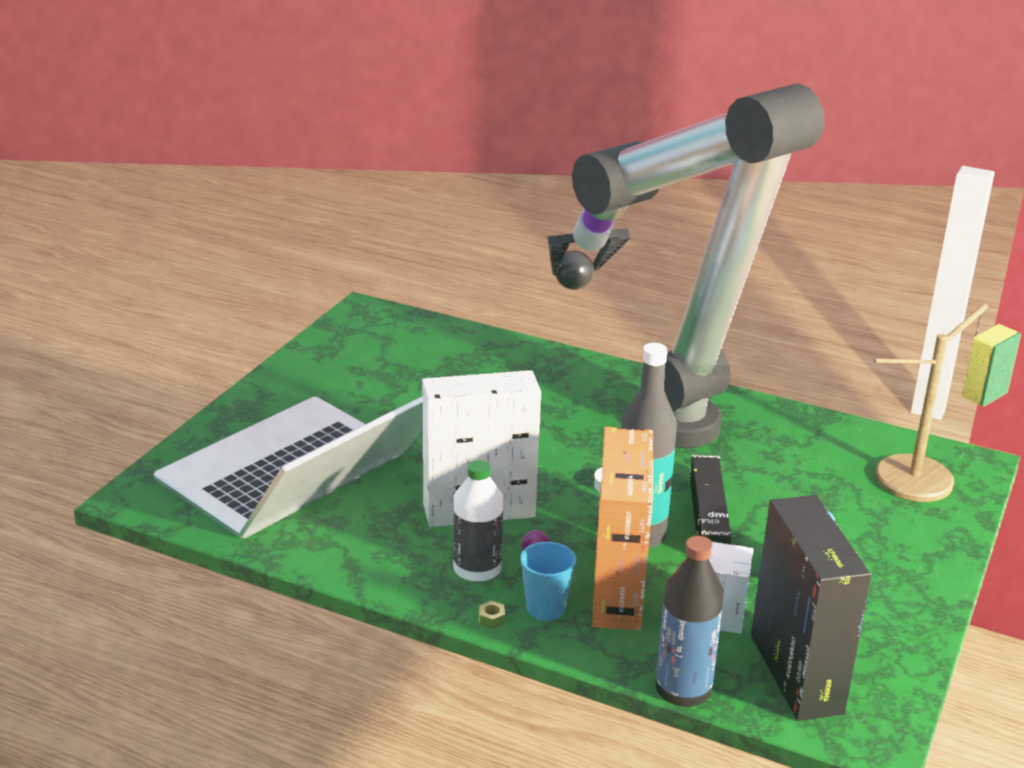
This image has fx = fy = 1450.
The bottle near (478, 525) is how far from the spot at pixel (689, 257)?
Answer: 2.90 m.
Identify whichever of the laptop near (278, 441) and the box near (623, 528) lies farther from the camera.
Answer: The laptop.
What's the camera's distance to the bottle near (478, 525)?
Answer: 1.93 m.
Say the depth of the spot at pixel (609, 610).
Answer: 1.88 m.
